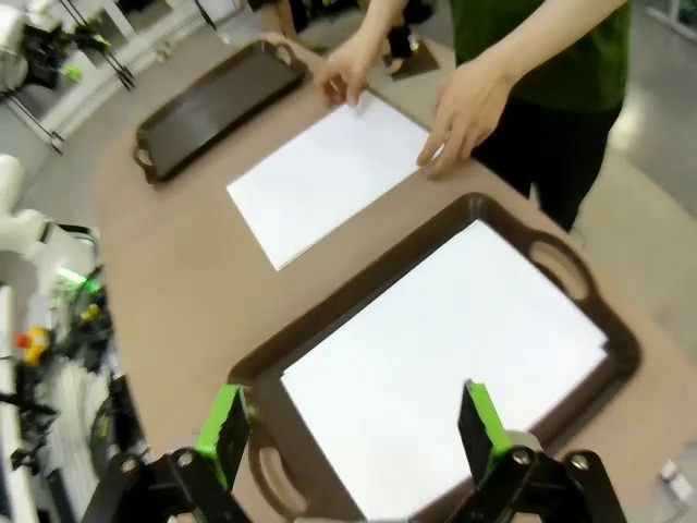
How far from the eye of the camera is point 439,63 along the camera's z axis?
6.275ft

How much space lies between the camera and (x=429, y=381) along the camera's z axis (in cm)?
39.0

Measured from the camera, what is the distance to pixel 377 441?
1.238 ft

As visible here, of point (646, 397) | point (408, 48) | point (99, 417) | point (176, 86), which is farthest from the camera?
point (176, 86)

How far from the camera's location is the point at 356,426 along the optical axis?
0.392 metres

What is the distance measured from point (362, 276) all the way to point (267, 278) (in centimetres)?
14.5

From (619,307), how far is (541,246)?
0.114 meters

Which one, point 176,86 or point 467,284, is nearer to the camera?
point 467,284

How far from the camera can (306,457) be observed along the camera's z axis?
0.391 metres

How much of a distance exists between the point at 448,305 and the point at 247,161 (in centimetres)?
43.4

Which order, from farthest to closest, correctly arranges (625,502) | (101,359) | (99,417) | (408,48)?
1. (408,48)
2. (101,359)
3. (99,417)
4. (625,502)

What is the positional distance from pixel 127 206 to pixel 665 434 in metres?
0.952

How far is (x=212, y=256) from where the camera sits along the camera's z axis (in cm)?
57.6

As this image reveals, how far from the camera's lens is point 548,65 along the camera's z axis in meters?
0.505

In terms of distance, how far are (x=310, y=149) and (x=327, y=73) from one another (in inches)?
5.15

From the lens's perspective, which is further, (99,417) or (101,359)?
(101,359)

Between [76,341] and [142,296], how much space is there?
1.126 ft

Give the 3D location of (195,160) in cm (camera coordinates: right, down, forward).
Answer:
(-30.4, -22.0, 71.1)

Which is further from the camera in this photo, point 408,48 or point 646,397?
point 408,48

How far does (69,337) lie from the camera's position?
758 millimetres

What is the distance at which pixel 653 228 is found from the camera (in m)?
1.184

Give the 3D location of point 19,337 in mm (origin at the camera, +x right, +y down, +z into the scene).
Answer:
(-839, 163, 731)

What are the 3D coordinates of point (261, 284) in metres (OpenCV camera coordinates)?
(-0.119, 0.016, 0.521)
